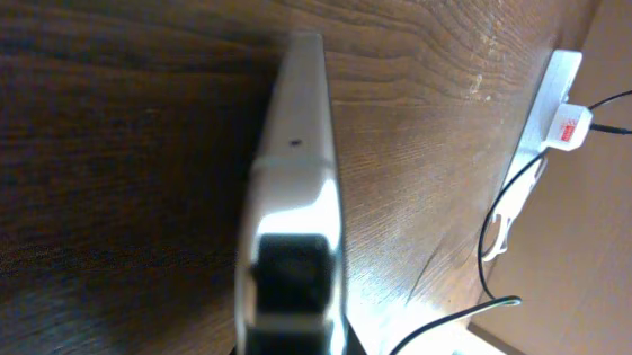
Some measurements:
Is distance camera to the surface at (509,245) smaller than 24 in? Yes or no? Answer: No.
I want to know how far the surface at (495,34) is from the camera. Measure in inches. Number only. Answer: 8.5
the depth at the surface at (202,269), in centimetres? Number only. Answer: 8.8
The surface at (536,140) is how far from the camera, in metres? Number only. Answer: 0.438
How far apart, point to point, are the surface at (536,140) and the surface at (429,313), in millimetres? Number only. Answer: 245
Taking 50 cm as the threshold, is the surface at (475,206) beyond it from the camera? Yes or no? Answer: No.
